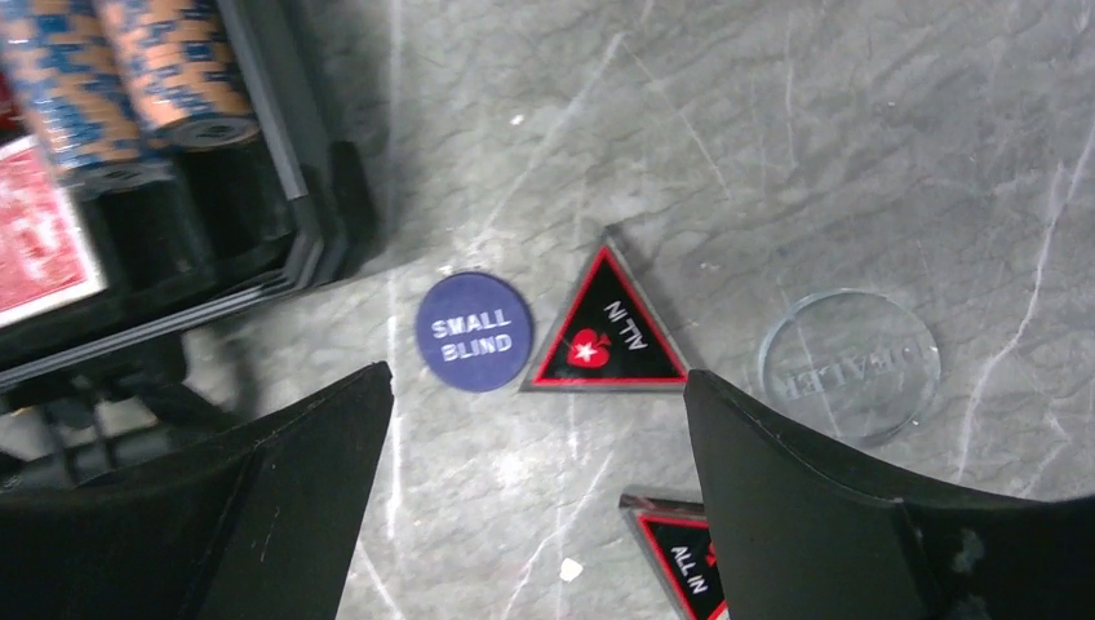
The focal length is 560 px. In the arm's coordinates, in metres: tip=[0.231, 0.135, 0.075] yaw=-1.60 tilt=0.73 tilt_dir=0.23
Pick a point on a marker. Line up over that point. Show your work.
Marker: pixel (604, 339)
Where the gripper would land: (579, 329)
Error right in the picture ≈ 0.010 m
Error up in the picture ≈ -0.003 m
Picture right, in the arm's axes = (cos(yaw), sin(yaw)) = (cos(-1.60), sin(-1.60)) = (-0.029, -1.000)
Picture up, in the arm's axes = (-sin(yaw), cos(yaw)) = (1.000, -0.029)
Move = error right * picture right + error up * picture up = 0.010 * (-0.029, -1.000) + (-0.003) * (1.000, -0.029) = (-0.003, -0.010) m
New position = tip + move = (0.231, 0.135) + (-0.003, -0.010) = (0.228, 0.125) m
Length of the move = sqrt((-0.003)^2 + (-0.010)^2) = 0.010 m
Lined up already (within 0.02 m)? 0.010 < 0.02, so yes
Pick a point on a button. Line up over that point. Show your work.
Button: pixel (474, 331)
Where the gripper would land: (579, 329)
Error right in the picture ≈ -0.042 m
Error up in the picture ≈ -0.003 m
Picture right, in the arm's axes = (cos(yaw), sin(yaw)) = (cos(-1.60), sin(-1.60)) = (-0.029, -1.000)
Picture up, in the arm's axes = (-sin(yaw), cos(yaw)) = (1.000, -0.029)
Move = error right * picture right + error up * picture up = -0.042 * (-0.029, -1.000) + (-0.003) * (1.000, -0.029) = (-0.002, 0.042) m
New position = tip + move = (0.231, 0.135) + (-0.002, 0.042) = (0.229, 0.177) m
Length of the move = sqrt((-0.002)^2 + 0.042^2) = 0.042 m
Lined up already (within 0.02 m)? 0.042 >= 0.02, so no
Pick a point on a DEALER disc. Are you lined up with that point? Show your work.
DEALER disc: pixel (849, 366)
Where the gripper would land: (579, 329)
Error right in the picture ≈ 0.096 m
Error up in the picture ≈ -0.011 m
Picture right, in the arm's axes = (cos(yaw), sin(yaw)) = (cos(-1.60), sin(-1.60)) = (-0.029, -1.000)
Picture up, in the arm's axes = (-sin(yaw), cos(yaw)) = (1.000, -0.029)
Move = error right * picture right + error up * picture up = 0.096 * (-0.029, -1.000) + (-0.011) * (1.000, -0.029) = (-0.014, -0.096) m
New position = tip + move = (0.231, 0.135) + (-0.014, -0.096) = (0.217, 0.039) m
Length of the move = sqrt((-0.014)^2 + (-0.096)^2) = 0.097 m
Lined up (within 0.02 m)? 0.097 >= 0.02, so no
